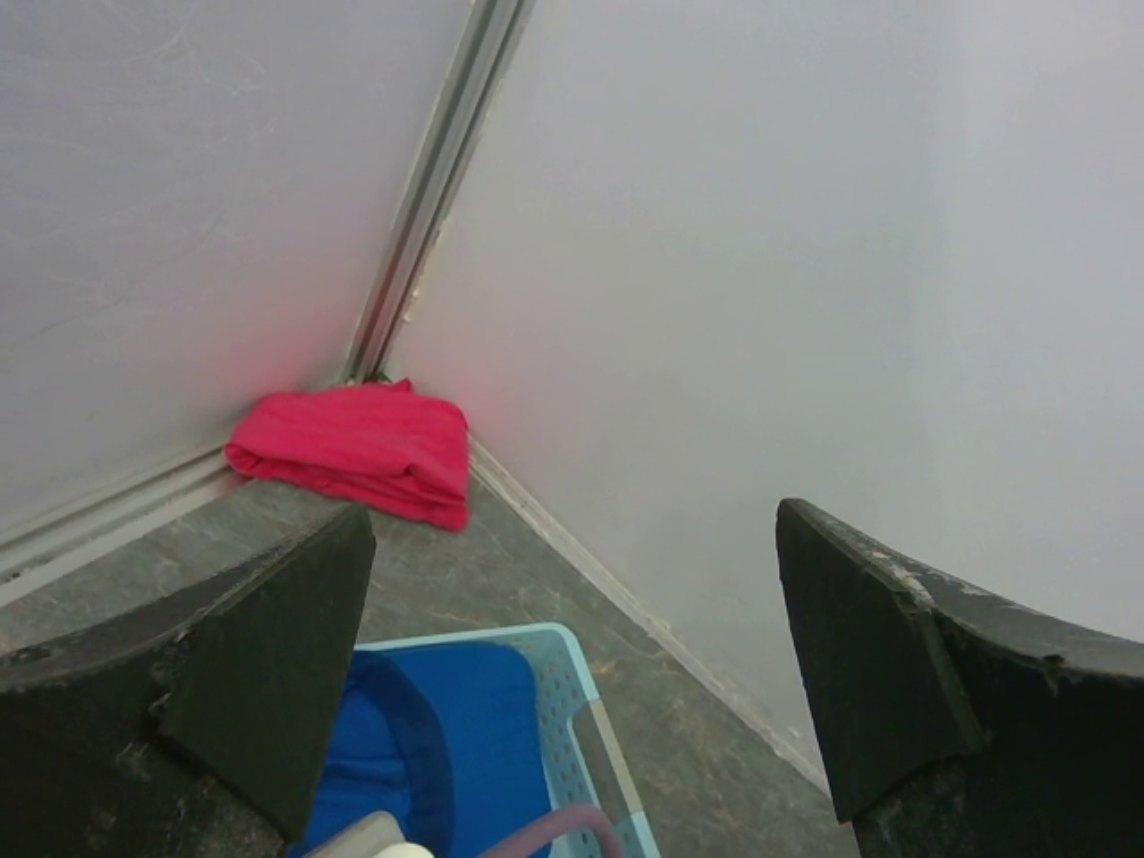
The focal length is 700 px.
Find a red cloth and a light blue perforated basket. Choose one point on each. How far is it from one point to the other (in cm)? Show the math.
Red cloth: pixel (379, 445), depth ≈ 62.1 cm
Light blue perforated basket: pixel (585, 767), depth ≈ 49.9 cm
Difference in the image plane ≈ 29.3 cm
Depth difference = 62.1 − 49.9 = 12.2 cm
Straight-line distance = √(difference in the image plane² + depth difference²) = √(29.3² + 12.2²) = 31.7 cm
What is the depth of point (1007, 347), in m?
0.46
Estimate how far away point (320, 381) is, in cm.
75.2
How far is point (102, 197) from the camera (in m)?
0.41
